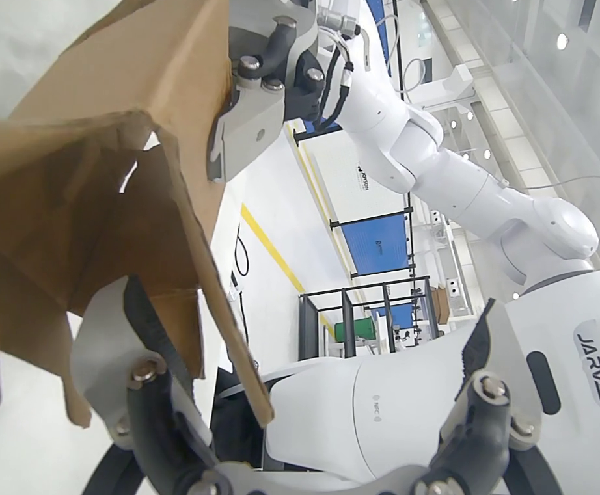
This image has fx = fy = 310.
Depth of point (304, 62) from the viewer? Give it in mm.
Looks like 155 mm.
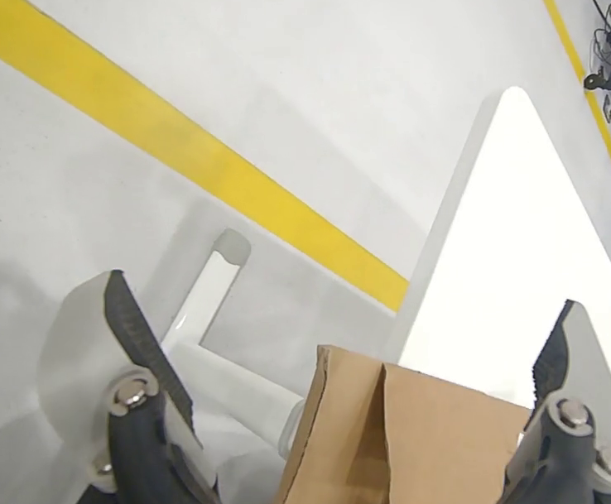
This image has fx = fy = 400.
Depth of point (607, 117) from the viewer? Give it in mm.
Looks like 2013 mm.
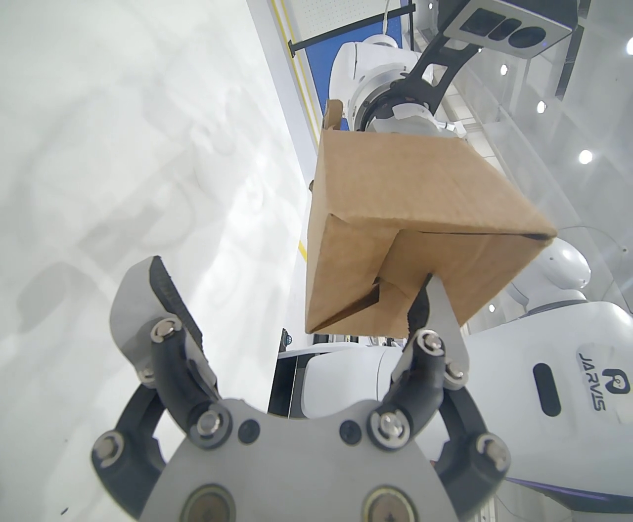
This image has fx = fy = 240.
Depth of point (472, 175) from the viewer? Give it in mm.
Looks like 96 mm.
